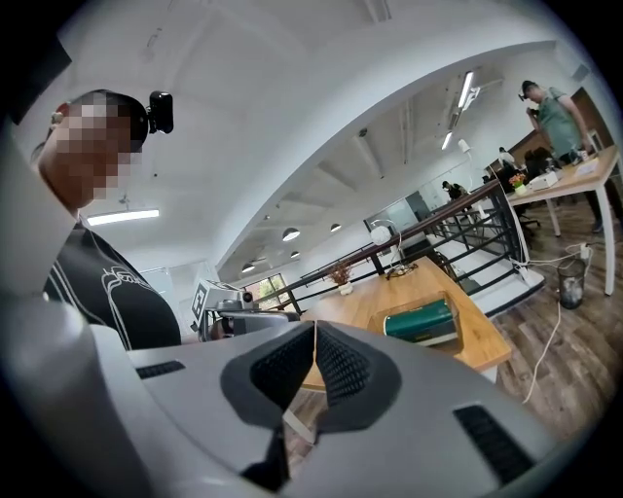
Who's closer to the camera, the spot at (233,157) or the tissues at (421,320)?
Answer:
The tissues at (421,320).
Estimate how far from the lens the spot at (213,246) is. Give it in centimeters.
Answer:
Around 344.4 centimeters.
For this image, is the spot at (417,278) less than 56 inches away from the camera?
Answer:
Yes.
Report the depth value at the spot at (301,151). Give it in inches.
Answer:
Around 63.3 inches.
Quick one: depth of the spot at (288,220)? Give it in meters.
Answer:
Around 6.323 meters.
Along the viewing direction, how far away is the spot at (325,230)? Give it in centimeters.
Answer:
Around 864.4 centimeters.
